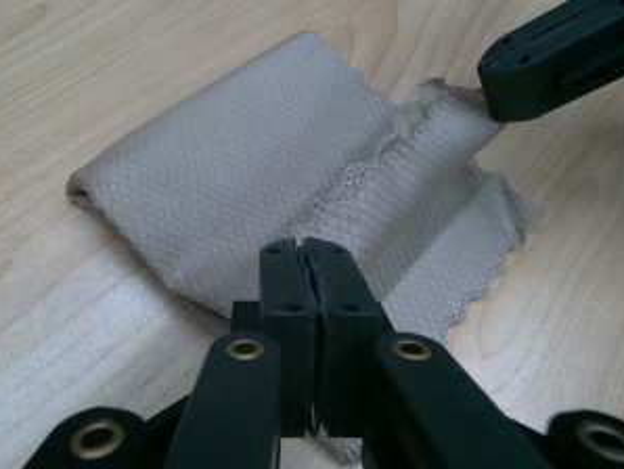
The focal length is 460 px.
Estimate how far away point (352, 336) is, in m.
0.078
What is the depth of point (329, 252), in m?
0.098
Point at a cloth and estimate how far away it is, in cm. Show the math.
Pixel: (283, 155)
Opposite edges: (209, 85), (462, 314)
Size in the image = sqrt((462 - 209)**2 + (314 - 85)**2) = 341 px
Actual size ~ 12.1 cm
Depth = focal length * actual size / size in the image = 460 * 12.1 / 341 = 16.3 cm
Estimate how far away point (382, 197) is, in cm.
12.0
